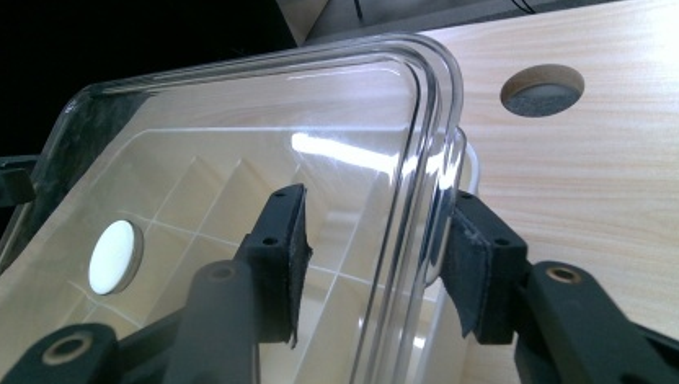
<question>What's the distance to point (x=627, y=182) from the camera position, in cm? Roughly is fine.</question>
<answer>18 centimeters.</answer>
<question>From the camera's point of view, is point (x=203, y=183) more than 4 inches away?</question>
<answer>Yep.</answer>
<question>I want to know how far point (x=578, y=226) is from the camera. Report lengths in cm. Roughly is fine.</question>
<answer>18 centimeters.</answer>
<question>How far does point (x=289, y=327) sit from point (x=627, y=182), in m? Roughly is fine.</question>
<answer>0.19 meters.</answer>
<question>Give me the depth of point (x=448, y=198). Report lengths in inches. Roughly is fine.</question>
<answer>4 inches.</answer>
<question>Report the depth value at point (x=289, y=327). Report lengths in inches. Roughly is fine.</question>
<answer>3 inches.</answer>
